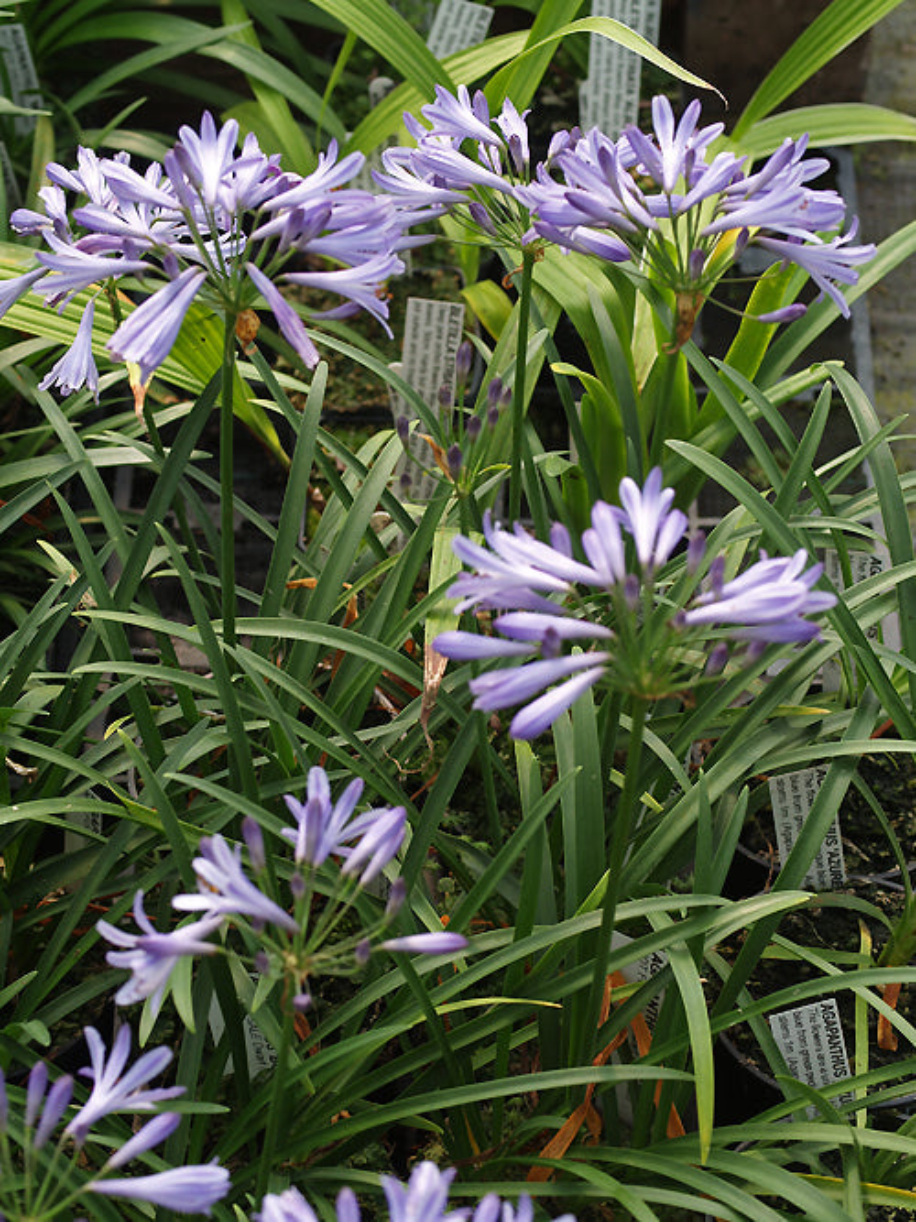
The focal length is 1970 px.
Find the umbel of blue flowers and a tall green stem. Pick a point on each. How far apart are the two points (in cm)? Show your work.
Umbel of blue flowers: at (618, 611), depth ~ 64.2 cm
Tall green stem: at (614, 876), depth ~ 70.4 cm
Offset in the image plane ~ 9.5 cm
Depth offset = 70.4 - 64.2 = 6.2 cm
Total distance = sqrt(offset in the image plane**2 + depth offset**2) = sqrt(9.5**2 + 6.2**2) = 11.3 cm
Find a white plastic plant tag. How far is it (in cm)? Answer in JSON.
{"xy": [427, 378], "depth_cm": 112.2}
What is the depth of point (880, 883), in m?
1.030
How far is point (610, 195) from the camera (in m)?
0.765
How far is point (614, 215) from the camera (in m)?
0.758
